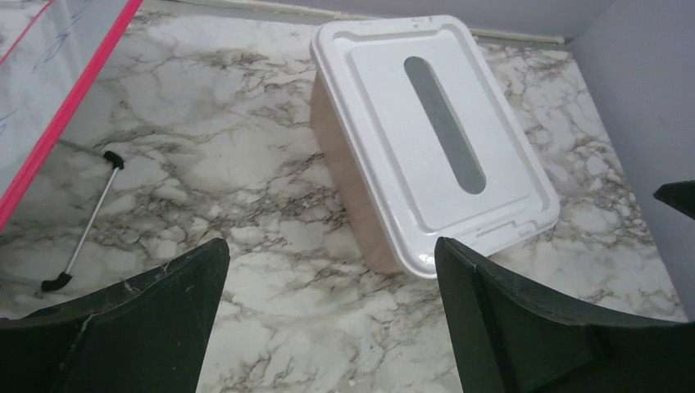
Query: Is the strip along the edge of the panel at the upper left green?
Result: No, it's pinkish red.
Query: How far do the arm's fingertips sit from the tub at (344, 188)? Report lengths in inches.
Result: 12.1
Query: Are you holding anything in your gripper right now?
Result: No, my gripper is open and there is nothing between its fingers.
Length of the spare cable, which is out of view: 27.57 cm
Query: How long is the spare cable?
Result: The spare cable is 27.57 cm long.
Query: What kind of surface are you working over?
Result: It is a white surface with a grey and brown marble pattern.
